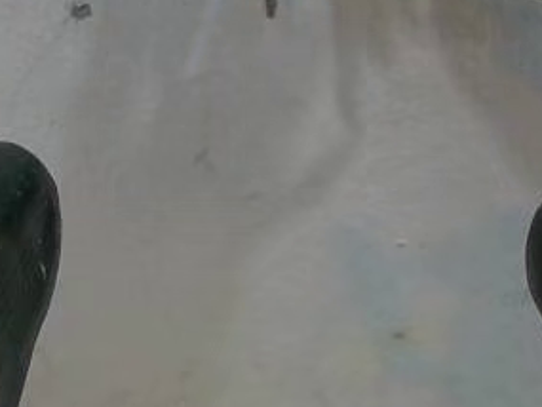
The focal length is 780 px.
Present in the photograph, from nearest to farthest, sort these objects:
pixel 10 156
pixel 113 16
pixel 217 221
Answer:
1. pixel 10 156
2. pixel 113 16
3. pixel 217 221

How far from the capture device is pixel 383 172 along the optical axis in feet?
1.203

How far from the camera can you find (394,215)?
0.380 m

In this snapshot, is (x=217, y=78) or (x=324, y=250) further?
(x=324, y=250)

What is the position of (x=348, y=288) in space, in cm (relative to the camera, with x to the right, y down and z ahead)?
(4.1, 4.4, 40.4)

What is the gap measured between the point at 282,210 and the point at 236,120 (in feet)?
0.176

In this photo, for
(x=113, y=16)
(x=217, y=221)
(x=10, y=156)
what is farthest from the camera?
(x=217, y=221)

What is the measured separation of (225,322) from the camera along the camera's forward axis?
41.4 centimetres

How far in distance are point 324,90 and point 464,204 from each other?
3.70 inches

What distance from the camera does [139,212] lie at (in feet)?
1.229

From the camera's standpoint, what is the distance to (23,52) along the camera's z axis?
327mm

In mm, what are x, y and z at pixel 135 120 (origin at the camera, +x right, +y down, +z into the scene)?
(-61, -38, 348)

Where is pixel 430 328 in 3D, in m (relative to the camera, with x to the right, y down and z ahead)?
(0.086, 0.067, 0.421)

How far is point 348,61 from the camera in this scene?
336 mm

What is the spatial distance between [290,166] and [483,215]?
100mm

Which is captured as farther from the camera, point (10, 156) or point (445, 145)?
point (445, 145)

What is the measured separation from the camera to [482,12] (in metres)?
0.325

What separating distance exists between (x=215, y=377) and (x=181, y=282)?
0.069 meters

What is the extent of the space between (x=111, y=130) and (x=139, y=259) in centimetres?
7.4

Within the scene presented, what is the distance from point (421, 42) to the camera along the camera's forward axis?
0.332m

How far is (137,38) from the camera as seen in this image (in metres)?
0.327

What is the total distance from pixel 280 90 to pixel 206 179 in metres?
0.058

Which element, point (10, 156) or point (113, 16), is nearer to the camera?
point (10, 156)
